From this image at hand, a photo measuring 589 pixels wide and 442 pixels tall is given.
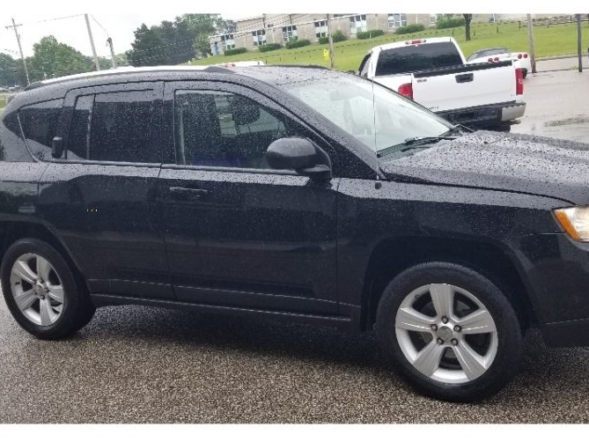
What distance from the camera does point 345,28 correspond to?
24.8 meters

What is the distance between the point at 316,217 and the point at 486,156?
3.40ft

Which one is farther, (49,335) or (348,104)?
(49,335)

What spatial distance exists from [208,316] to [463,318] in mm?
2591

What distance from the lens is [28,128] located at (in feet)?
18.6

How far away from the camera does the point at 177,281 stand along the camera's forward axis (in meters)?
4.95

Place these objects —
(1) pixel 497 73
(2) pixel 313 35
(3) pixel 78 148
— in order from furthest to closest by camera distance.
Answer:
(2) pixel 313 35 > (1) pixel 497 73 > (3) pixel 78 148

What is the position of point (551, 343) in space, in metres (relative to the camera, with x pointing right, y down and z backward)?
(1.34, 0.64, -3.88)

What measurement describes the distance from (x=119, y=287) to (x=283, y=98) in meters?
1.78

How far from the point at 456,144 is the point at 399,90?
755 cm

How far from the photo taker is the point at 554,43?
179 ft

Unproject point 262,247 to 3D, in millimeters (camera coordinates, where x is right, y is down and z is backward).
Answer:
(-189, 161, -4528)

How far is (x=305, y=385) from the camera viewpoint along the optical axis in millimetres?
4514

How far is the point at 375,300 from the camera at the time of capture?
435 centimetres

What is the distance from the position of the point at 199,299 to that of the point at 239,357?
49cm

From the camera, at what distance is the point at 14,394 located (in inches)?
189

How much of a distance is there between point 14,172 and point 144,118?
1.25 m

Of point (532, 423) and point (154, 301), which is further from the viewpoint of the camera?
point (154, 301)

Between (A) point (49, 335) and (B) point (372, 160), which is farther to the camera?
(A) point (49, 335)

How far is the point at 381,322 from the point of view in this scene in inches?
164

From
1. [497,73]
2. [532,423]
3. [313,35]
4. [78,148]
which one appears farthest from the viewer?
[313,35]

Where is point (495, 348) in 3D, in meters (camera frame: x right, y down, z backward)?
(1.06, 0.67, -3.92)

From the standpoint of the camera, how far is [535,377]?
4315mm
